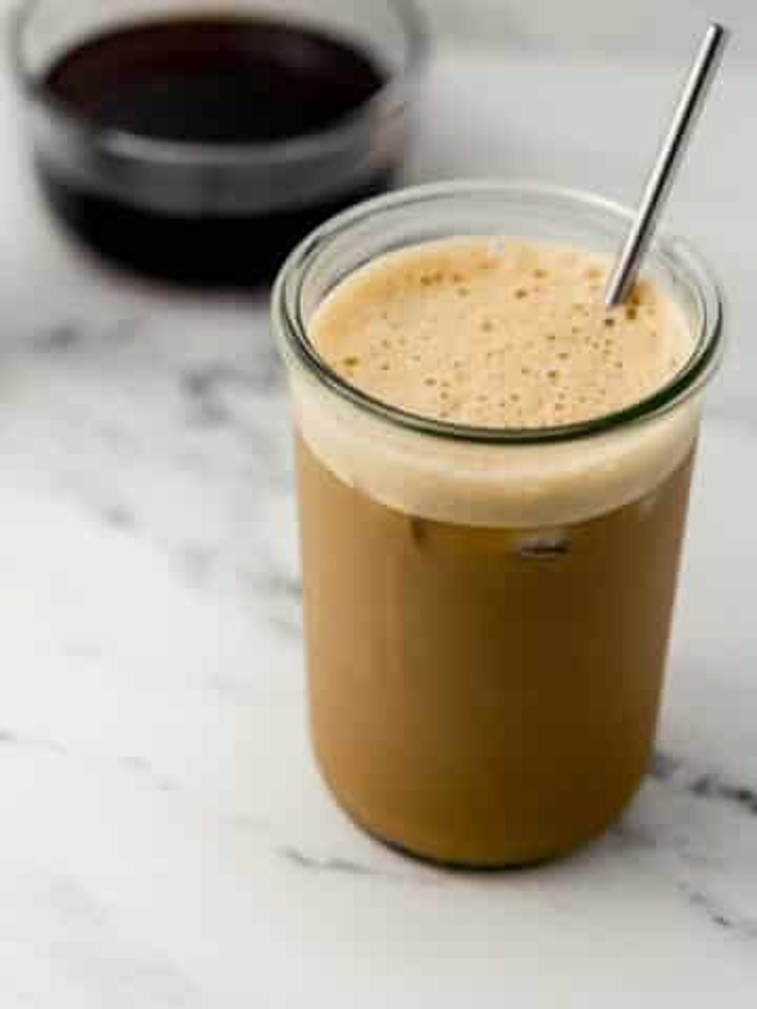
If you measured the glass rim at <469, 431> with a tape, what would you get along its longest side (cm)? -> 8.6 cm.
How broad is the clear glass tumbler (cm)? -> 7.3 cm.
Could you tell me how long the beige coffee foam is in the real world (cm)? -> 7.8 cm.
Along the viewing direction, how far away is the glass rim at <469, 431> (cm)? -> 55.4 cm.
Guess how far the beige coffee foam is from the lens. I need it in cm. -> 58.6 cm.
